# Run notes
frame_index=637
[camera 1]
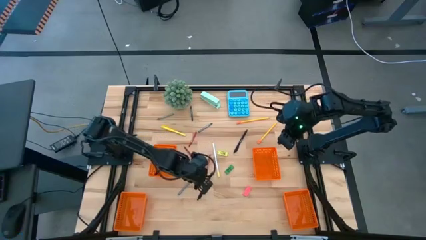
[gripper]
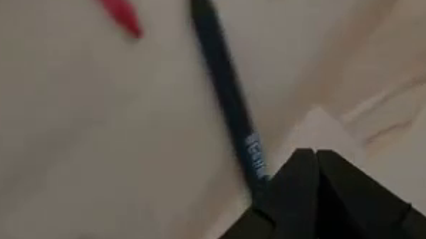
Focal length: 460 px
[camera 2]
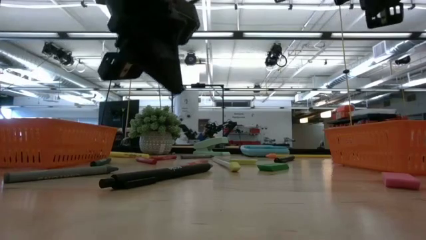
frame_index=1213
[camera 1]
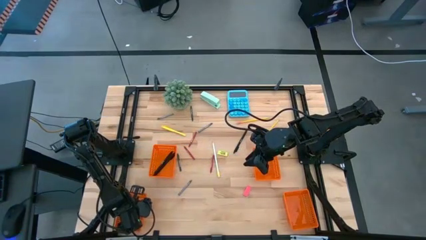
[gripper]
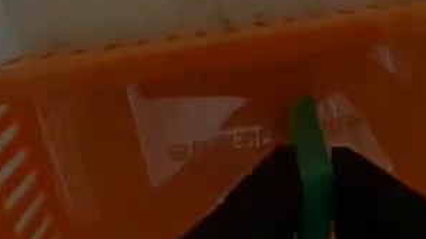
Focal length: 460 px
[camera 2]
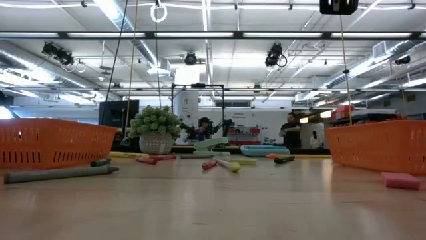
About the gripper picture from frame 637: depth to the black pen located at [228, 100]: 0.18 m.
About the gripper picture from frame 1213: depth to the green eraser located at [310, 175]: 0.09 m.
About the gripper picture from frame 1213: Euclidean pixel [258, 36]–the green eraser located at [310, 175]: 0.04 m.
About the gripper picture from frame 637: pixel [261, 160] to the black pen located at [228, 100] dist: 0.03 m.
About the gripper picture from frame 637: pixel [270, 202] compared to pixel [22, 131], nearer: Pixel [270, 202].
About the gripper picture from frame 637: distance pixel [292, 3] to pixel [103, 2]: 0.08 m.
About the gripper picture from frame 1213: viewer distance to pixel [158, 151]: 0.14 m.
